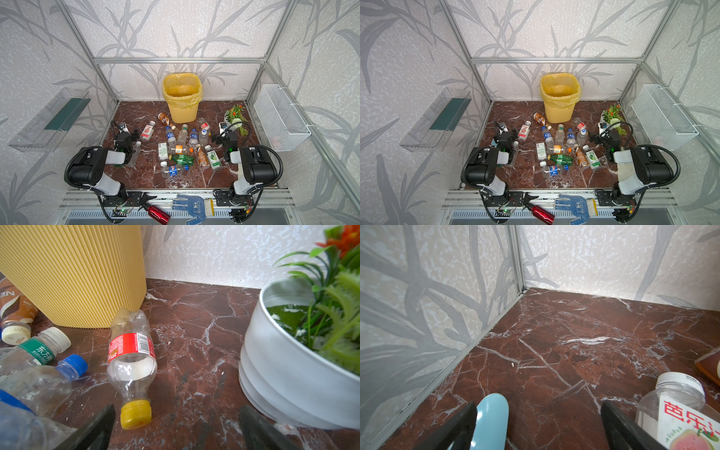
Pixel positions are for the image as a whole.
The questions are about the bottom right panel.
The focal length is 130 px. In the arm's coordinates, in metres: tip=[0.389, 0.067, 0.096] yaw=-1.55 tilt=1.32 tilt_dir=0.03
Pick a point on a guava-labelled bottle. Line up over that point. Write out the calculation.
Guava-labelled bottle: pixel (675, 412)
Spot straight below the gripper: (542, 440)
Offset right in the picture ≈ 0.133 m
Offset up in the picture ≈ 0.008 m
Picture right, in the arm's axes = (cos(yaw), sin(yaw)) = (cos(-1.55), sin(-1.55)) = (0.021, -1.000)
Picture up, in the arm's axes = (-sin(yaw), cos(yaw)) = (1.000, 0.021)
Move = offset right · picture right + offset up · picture up = 0.133 · (0.021, -1.000) + 0.008 · (1.000, 0.021) = (0.011, -0.133) m
New position = tip + move = (0.389, 0.067) + (0.011, -0.133) = (0.400, -0.066) m
Distance to move = √(0.011² + (-0.133)²) = 0.133 m
Lined up to begin with (within 0.02 m)? 0.133 ≥ 0.02, so no
